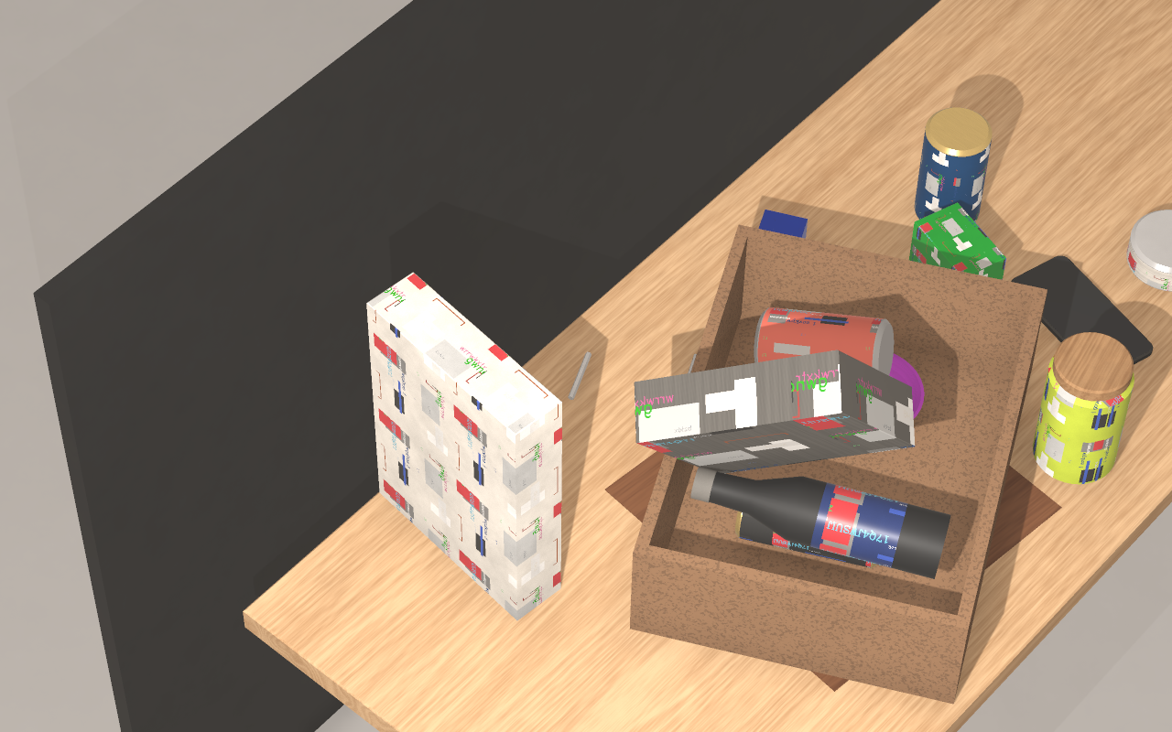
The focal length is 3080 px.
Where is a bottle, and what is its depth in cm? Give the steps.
Position in the image: (834, 518)
Edge pixels: (694, 481), (942, 547)
Size in the image = √((942 − 694)² + (547 − 481)²) = 257 px
Physical size ≈ 23.0 cm
Distance = focal length × physical size / size in the image = 3080 × 23.0 / 257 = 275.6 cm
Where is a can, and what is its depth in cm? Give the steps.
Position in the image: (823, 336)
Edge pixels: (756, 333), (892, 347)
Size in the image = √((892 − 756)² + (347 − 333)²) = 137 px
Physical size ≈ 13.0 cm
Distance = focal length × physical size / size in the image = 3080 × 13.0 / 137 = 292.3 cm
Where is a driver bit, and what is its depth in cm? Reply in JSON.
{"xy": [580, 375], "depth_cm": 297.8}
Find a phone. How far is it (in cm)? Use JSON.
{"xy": [1081, 306], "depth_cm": 303.6}
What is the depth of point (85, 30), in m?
4.252
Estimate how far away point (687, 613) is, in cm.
275.7
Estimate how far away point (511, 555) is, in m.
2.733
